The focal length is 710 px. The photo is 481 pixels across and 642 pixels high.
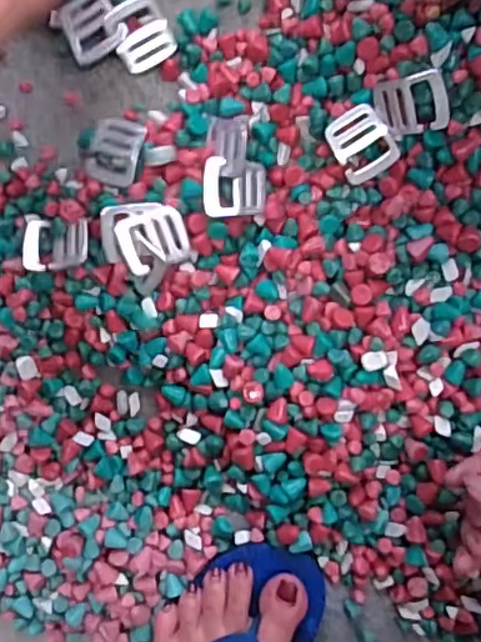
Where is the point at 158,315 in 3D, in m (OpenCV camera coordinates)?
(-0.056, -0.004, 0.479)

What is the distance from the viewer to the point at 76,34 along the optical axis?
46.5 centimetres

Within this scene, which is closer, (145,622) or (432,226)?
(432,226)

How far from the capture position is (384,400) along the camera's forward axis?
1.554 feet

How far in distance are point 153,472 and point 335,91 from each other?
0.291 metres

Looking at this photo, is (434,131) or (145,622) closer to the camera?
(434,131)

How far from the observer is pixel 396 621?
0.524 meters

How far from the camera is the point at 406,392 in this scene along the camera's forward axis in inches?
18.79

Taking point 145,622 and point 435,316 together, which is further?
point 145,622

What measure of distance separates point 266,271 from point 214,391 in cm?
8.9

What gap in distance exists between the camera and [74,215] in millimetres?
477

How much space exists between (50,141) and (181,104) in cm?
9.7

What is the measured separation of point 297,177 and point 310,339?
108 mm

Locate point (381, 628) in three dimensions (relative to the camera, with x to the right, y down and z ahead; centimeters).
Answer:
(10.2, 22.2, 52.7)

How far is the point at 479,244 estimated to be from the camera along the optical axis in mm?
459

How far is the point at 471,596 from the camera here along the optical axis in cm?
50.6

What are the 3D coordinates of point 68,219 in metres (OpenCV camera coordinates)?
(-0.118, -0.070, 0.476)

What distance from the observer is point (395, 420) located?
0.485m

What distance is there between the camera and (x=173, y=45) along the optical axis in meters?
0.469

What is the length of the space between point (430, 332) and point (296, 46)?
20.8cm

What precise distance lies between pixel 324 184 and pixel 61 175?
0.599 feet
